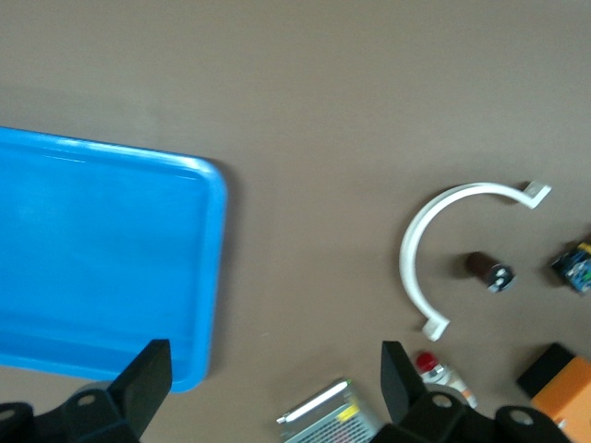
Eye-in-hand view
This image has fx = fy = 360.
The capacitor at (488,269): how wide? Measure in centimeters. Number only. 2.5
How long would the capacitor at (488,269) be if I held it up to a ruler? Measure in centimeters. Number only. 5.2
Estimate the camera's range to the orange box at (563,392). Measure in centimeters. Number only. 37.2
